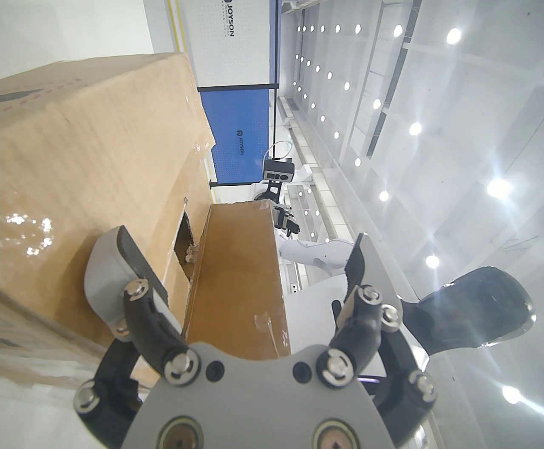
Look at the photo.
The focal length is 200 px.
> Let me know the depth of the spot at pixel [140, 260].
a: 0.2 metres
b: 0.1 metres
b
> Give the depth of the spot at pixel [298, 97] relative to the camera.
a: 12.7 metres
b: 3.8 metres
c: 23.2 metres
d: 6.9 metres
d
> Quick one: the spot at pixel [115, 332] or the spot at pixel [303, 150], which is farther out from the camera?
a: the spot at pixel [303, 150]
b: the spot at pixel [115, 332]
a
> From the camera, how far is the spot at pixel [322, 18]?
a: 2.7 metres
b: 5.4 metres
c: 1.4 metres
b
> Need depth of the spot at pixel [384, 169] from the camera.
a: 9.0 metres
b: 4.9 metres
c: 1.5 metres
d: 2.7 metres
b
